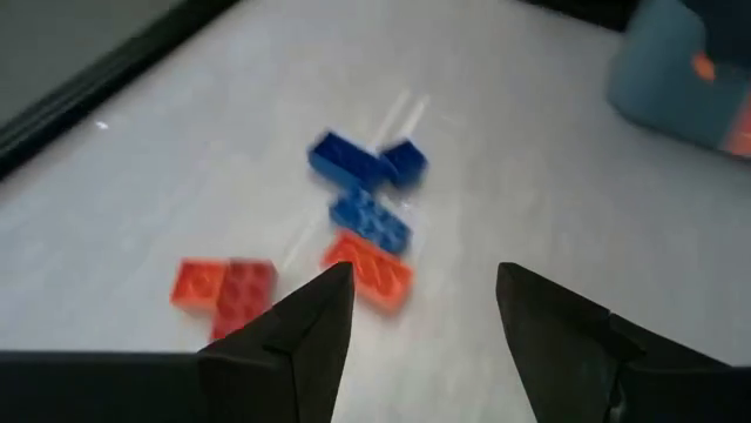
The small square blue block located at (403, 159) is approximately 1.4in in width.
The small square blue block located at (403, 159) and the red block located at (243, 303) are 6.8in apart.
